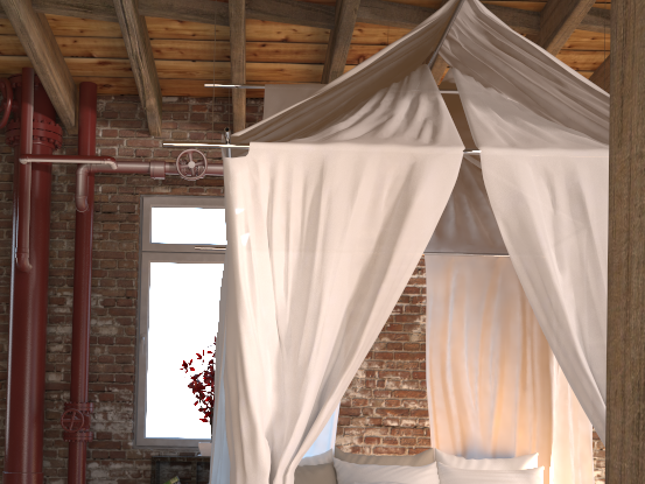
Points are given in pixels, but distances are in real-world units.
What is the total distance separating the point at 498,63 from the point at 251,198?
48.0 inches

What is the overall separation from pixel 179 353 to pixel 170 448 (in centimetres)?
67

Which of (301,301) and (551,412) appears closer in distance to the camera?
(301,301)

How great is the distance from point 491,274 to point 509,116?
1.98 meters

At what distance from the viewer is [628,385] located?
7.14 ft

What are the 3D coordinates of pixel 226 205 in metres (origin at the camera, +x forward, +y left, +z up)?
(3.75, 0.35, 0.13)

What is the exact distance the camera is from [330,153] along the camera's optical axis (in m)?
3.80

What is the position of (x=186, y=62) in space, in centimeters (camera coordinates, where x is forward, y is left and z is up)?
(685, 89, 115)

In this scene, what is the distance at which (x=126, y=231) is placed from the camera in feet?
23.8

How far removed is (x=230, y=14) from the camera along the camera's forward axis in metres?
5.55

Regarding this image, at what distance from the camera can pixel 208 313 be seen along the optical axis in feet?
23.9

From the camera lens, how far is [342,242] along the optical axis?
147 inches

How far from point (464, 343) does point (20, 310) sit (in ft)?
9.72

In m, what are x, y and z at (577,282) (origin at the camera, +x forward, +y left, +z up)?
(3.84, -0.93, -0.15)

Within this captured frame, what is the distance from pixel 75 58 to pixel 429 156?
12.1 ft

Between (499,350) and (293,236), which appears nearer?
(293,236)

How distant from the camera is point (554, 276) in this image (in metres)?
3.76

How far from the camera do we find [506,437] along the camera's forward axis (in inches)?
232

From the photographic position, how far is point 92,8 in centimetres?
593

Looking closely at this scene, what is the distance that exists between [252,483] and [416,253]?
1030 millimetres

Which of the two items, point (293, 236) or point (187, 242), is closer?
point (293, 236)

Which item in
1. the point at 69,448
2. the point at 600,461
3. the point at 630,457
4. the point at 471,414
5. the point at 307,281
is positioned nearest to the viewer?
the point at 630,457

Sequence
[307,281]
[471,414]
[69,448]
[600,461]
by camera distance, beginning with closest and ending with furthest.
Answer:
[307,281], [471,414], [69,448], [600,461]
